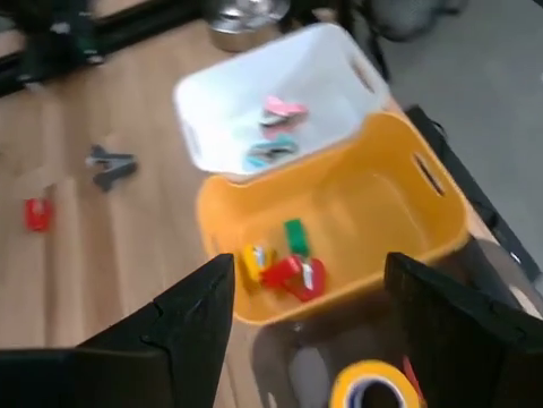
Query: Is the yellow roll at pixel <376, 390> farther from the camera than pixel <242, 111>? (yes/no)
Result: no
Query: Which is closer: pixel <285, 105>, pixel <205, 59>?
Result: pixel <285, 105>
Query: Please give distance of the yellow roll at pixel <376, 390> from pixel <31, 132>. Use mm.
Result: 564 mm
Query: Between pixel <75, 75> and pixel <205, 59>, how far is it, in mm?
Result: 219 mm
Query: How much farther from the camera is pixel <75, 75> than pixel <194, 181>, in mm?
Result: 147 mm
